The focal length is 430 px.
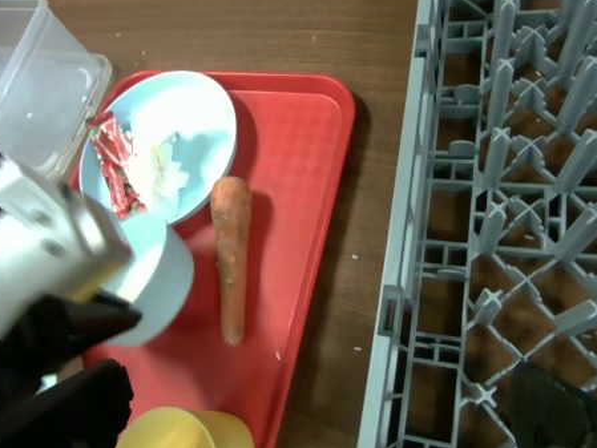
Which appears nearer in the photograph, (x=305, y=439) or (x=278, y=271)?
(x=305, y=439)

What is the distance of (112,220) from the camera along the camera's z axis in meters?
0.241

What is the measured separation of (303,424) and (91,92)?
1.471ft

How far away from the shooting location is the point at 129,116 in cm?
48.7

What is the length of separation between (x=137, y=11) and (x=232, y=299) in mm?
426

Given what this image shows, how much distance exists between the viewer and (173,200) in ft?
1.406

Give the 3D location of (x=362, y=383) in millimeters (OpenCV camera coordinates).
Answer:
(49, 122, 328)

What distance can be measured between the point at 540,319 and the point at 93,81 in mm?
537

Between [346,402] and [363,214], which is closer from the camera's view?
[346,402]

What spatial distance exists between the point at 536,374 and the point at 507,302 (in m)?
0.254

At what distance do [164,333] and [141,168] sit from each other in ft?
0.544

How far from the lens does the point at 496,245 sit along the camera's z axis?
0.303m

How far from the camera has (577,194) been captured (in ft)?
1.023

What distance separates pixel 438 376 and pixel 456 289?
6.7cm

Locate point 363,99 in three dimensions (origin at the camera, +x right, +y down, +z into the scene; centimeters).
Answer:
(6.3, -12.1, 41.4)

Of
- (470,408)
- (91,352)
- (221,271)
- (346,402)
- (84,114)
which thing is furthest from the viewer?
(84,114)

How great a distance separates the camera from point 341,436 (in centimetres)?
32.0

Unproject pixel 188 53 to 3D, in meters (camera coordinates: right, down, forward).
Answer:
(-0.129, -0.200, 0.511)

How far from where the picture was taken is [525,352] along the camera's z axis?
297mm

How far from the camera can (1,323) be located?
22.3 centimetres

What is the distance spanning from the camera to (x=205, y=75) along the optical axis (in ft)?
1.540

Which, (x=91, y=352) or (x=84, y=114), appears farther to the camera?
(x=84, y=114)

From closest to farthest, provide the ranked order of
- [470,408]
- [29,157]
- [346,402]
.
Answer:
[470,408] → [346,402] → [29,157]
